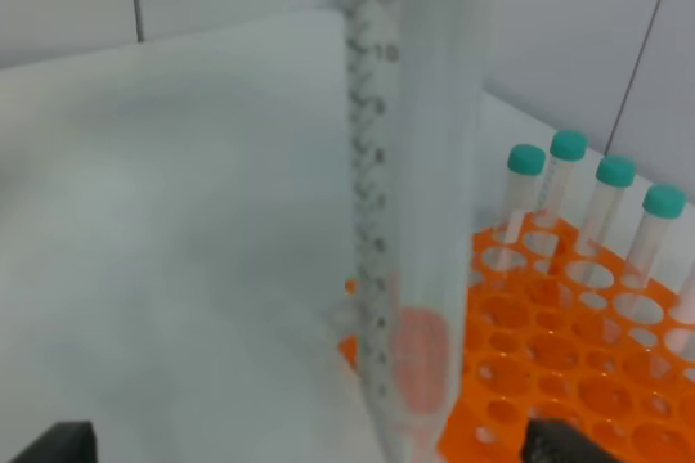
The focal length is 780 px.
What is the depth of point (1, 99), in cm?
71.0
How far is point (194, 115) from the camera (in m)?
0.711
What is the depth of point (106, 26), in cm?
84.2
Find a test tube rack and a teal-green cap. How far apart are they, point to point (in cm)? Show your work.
Test tube rack: pixel (570, 345), depth: about 42.0 cm
Teal-green cap: pixel (664, 202), depth: about 42.8 cm
Gap across the image: about 9.3 cm
Depth gap = 42.8 - 42.0 = 0.8 cm
Total distance = sqrt(gap across the image^2 + depth gap^2) = sqrt(9.3^2 + 0.8^2) = 9.3 cm
